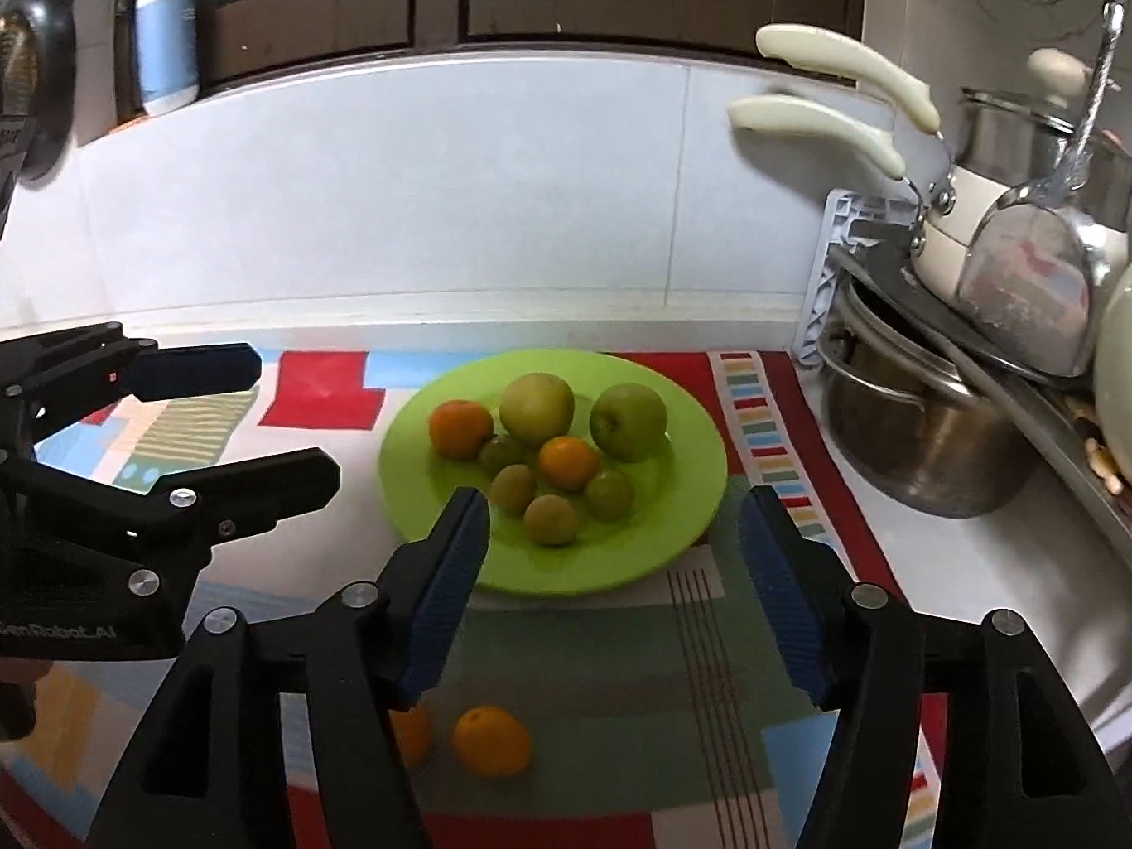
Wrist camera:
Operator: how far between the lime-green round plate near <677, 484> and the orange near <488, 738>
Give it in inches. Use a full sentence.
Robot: The distance separating the lime-green round plate near <677, 484> and the orange near <488, 738> is roughly 7.4 inches.
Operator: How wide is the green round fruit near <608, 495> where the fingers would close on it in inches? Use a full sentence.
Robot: The real-world width of the green round fruit near <608, 495> is close to 1.1 inches.
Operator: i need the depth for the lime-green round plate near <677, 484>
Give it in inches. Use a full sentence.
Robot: From the look of it, the lime-green round plate near <677, 484> is 11.9 inches from the camera.
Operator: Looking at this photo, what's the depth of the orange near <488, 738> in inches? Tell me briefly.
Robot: The orange near <488, 738> sits 5.9 inches from the camera.
